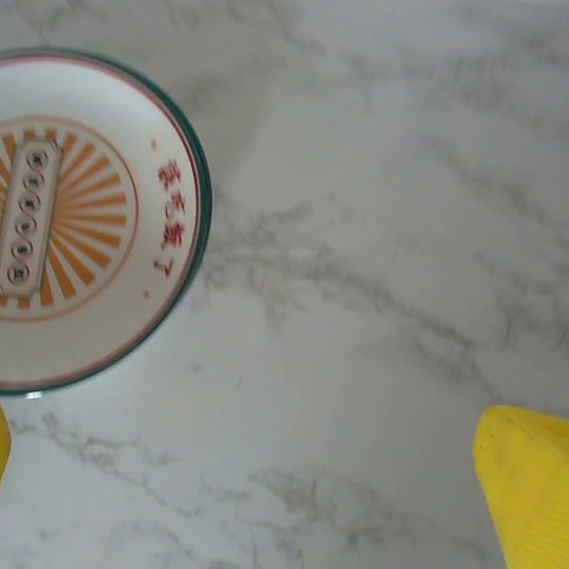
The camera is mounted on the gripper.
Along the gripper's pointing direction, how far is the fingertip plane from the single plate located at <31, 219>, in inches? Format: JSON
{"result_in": 7.2}
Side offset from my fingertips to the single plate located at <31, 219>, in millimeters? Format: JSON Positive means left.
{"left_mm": 124}
